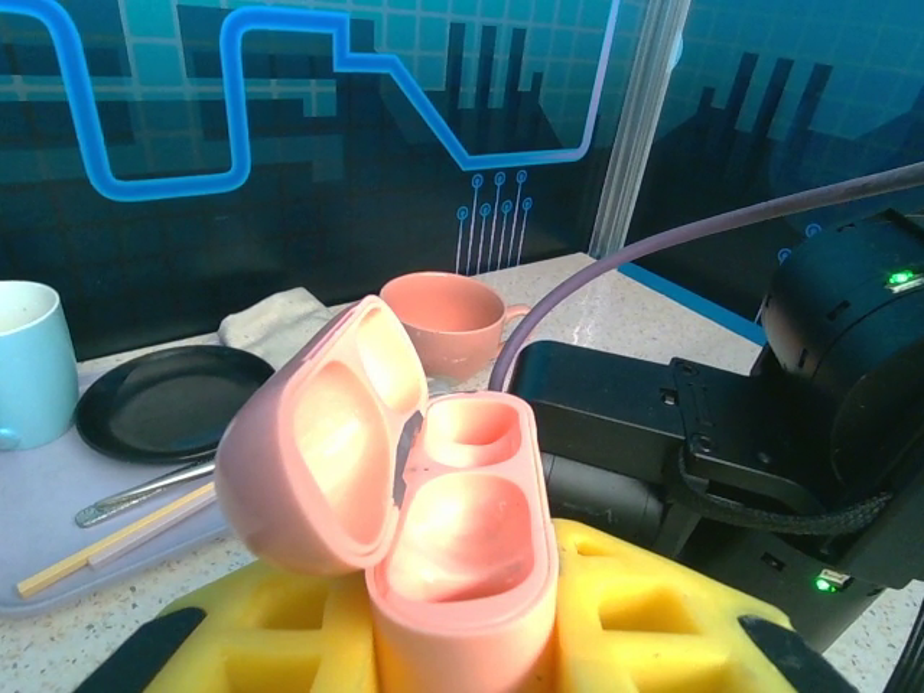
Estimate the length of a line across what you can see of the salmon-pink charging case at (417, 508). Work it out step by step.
Actual span ≈ 4.4 cm
Edge pixels: (283, 368), (546, 642)
Span in pixels = √((546 − 283)² + (642 − 368)²) = 380 px
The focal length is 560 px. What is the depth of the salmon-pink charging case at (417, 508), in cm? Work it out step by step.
Depth = focal length × actual span / span in pixels = 560 × 4.4 / 380 = 6.5 cm
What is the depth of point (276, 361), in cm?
50.9
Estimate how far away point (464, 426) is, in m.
0.099
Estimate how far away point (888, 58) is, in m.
0.566
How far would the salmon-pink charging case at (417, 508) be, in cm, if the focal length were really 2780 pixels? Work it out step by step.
Depth = focal length × actual span / span in pixels = 2780 × 4.4 / 380 = 32.2 cm
